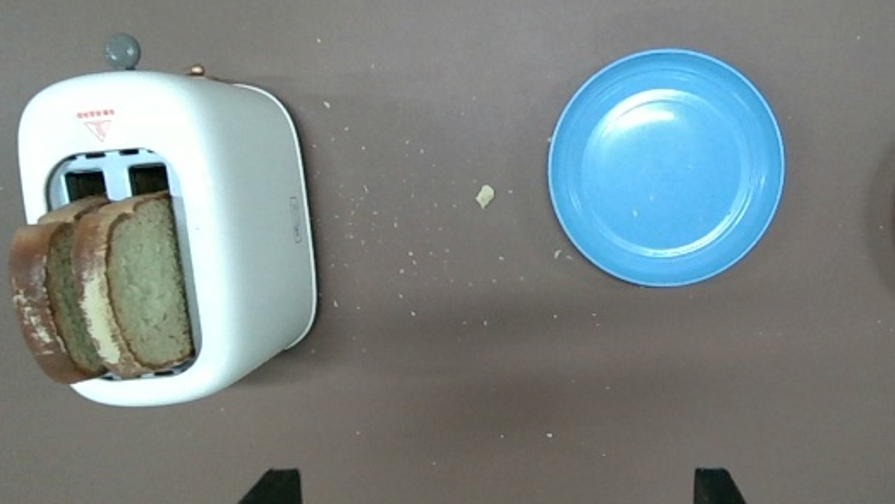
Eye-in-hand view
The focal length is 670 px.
Operator: Looking at this photo's reflection in a mirror, which side of the picture is the toaster on, right or left?
A. right
B. left
Robot: A.
Operator: Turn this picture through a full turn: is the toaster then on the right or left of it?
A. right
B. left
Robot: B.
